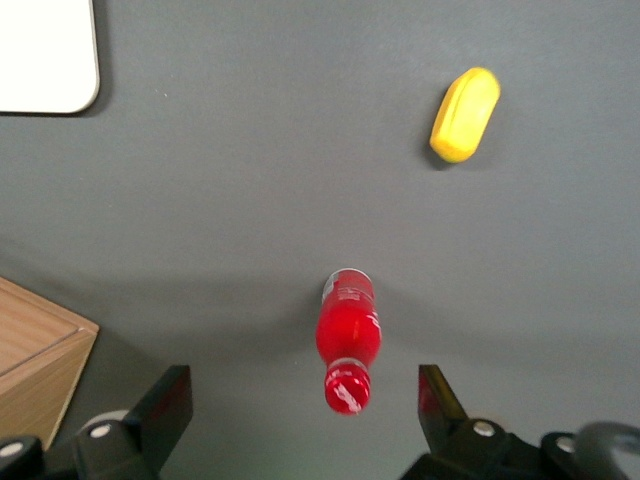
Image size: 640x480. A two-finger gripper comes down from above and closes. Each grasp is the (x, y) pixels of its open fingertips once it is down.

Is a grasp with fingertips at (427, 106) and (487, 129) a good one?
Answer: Yes

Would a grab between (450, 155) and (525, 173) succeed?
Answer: No

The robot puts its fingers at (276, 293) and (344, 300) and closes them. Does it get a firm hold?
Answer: No

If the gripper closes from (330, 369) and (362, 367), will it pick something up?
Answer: No

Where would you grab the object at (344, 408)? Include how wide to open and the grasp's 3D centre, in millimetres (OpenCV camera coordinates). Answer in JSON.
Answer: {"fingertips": [[308, 369], [384, 366]], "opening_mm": 47, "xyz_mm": [14, 80, 241]}

